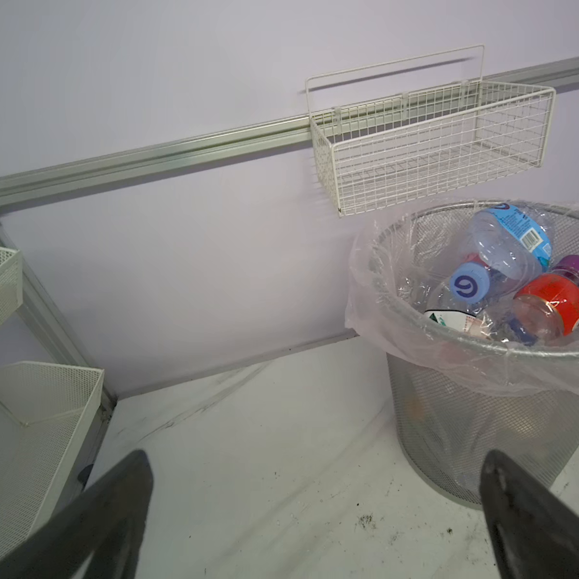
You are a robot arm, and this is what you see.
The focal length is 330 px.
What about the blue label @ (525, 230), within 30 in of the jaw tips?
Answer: Yep
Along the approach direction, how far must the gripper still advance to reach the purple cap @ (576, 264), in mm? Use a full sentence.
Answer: The axial distance from the jaws to the purple cap @ (576, 264) is 219 mm.
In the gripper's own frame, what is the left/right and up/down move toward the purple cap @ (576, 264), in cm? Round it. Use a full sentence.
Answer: In the gripper's frame, pointing the fingers straight at the purple cap @ (576, 264) calls for a shift of 25 cm to the right and 3 cm down.
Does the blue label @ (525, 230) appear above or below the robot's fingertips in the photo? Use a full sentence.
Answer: The blue label @ (525, 230) appears above the robot's fingertips in the photo.
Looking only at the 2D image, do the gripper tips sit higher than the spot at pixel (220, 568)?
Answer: Yep.
